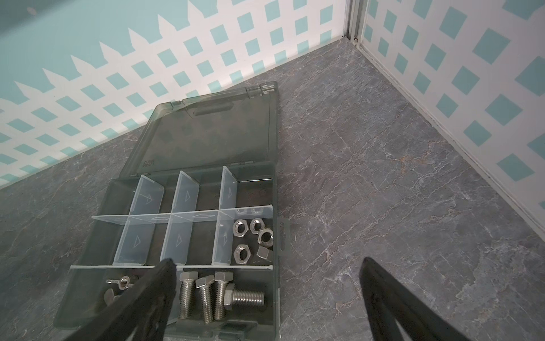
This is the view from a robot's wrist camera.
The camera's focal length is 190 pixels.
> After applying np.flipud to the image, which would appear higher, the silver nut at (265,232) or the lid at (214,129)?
the silver nut
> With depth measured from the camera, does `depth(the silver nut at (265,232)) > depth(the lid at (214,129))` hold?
no
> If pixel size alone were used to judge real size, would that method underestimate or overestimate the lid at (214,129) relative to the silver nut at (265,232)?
underestimate
